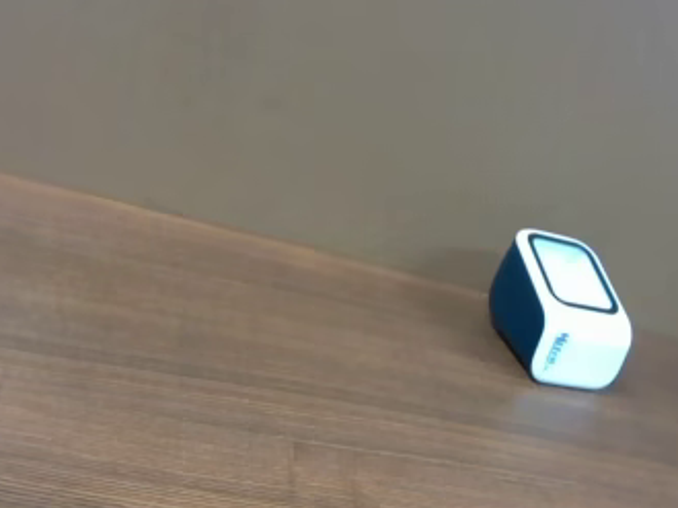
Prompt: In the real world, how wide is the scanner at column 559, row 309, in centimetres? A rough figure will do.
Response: ~10 centimetres

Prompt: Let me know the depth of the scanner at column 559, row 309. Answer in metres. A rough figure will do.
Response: ~0.52 metres

